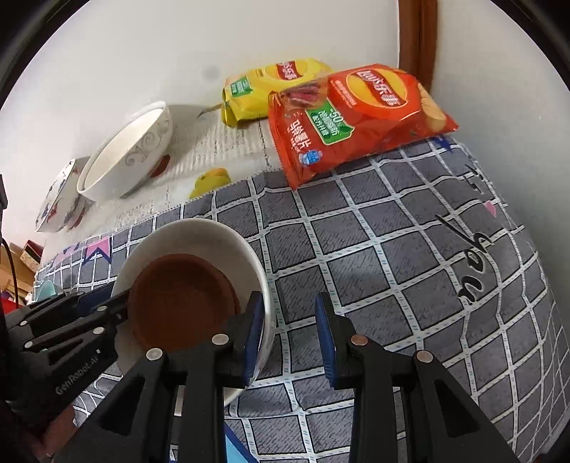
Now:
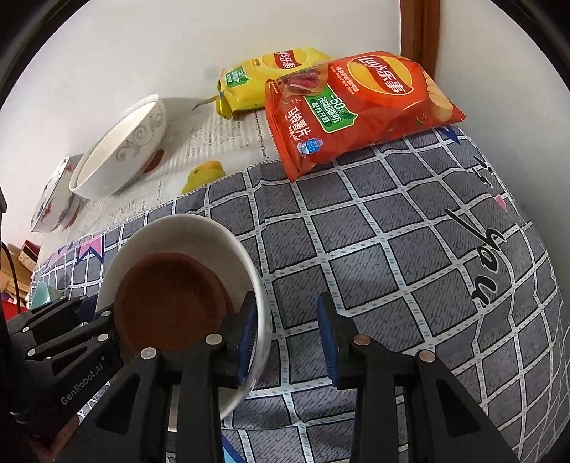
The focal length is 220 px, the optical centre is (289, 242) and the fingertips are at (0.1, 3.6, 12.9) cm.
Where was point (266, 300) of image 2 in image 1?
[271, 297]
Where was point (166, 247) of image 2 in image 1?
[177, 249]
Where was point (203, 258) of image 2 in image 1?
[213, 259]
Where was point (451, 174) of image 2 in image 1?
[442, 182]
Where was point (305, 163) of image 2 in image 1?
[305, 173]
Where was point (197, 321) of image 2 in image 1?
[206, 320]
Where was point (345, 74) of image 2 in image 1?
[343, 88]
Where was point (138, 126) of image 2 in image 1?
[146, 132]
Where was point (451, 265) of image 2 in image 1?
[439, 266]
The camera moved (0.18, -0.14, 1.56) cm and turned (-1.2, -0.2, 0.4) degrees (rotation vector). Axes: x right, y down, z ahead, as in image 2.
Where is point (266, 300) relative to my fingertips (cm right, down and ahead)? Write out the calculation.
Same point in image 1: (271, 297)
Lens distortion: small
Corrected for the turn = (271, 297) rotated by (1.2, 0.2, -0.4) degrees = (272, 292)
Disparity in y = 292 - 300 = -8 px, too small to triangulate
Depth ≈ 10.8 cm
Right of the camera = (x - centre x) × depth / focal length = (266 - 289) × 10.8 / 220 = -1.1 cm
Down from the camera = (y - centre y) × depth / focal length = (300 - 242) × 10.8 / 220 = 2.8 cm
Offset = (right, down, depth) - fingertips = (-1.1, 2.8, 10.8) - (0.1, 3.6, 12.9) = (-1.2, -0.8, -2.1) cm
Would closing now pinch that exact spot? maybe
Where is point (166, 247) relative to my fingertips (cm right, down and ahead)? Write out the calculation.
Same point in image 1: (177, 249)
Lens distortion: too large to triangulate
Depth ≈ 12.8 cm
Right of the camera ≈ -8.1 cm
Down from the camera ≈ 0.3 cm
Offset = (right, down, depth) - fingertips = (-8.1, 0.3, 12.8) - (0.1, 3.6, 12.9) = (-8.2, -3.3, -0.1) cm
Would closing now pinch that exact spot? no
